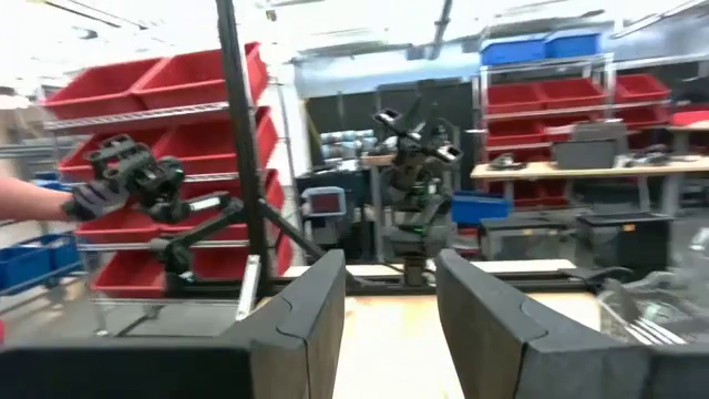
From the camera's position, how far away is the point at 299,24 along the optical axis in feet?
15.74

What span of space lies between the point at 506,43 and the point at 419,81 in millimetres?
1378

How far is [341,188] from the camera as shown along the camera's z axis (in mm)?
2865

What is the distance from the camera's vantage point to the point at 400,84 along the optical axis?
480.6cm

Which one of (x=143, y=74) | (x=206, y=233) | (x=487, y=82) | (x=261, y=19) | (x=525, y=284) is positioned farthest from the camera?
(x=261, y=19)

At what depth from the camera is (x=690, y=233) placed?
120.93 inches

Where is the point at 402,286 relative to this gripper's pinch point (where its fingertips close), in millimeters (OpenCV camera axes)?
(97, 178, 715)

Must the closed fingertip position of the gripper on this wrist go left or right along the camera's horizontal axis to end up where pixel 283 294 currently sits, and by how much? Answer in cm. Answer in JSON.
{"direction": "left", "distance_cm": 2.5}

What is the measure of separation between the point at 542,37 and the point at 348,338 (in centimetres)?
377.6

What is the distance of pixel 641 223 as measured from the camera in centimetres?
217.4

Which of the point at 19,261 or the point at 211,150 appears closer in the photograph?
the point at 211,150

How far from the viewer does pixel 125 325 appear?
2.56 m

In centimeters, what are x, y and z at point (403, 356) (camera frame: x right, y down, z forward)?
(8.0, 26.0, 59.8)

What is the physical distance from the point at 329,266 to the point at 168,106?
2121 millimetres

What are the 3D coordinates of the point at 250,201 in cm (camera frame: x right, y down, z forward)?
(-24.7, 0.0, 84.0)

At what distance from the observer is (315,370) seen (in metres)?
0.06

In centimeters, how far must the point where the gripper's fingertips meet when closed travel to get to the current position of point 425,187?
67.6

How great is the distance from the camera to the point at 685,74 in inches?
159.23

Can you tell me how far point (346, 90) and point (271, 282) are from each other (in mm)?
4471

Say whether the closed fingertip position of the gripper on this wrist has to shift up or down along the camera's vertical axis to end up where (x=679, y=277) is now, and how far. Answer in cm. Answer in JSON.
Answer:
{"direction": "down", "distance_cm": 7.5}

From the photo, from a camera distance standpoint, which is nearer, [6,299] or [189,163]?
[189,163]

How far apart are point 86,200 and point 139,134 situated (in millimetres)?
1416

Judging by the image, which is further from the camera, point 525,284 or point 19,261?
point 19,261

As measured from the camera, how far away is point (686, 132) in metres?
3.32

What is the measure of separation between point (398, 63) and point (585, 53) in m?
2.21

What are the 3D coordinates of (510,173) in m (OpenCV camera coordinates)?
(1.268, -0.228, 2.937)

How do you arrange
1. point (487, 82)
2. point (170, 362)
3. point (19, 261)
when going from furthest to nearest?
point (487, 82) → point (19, 261) → point (170, 362)
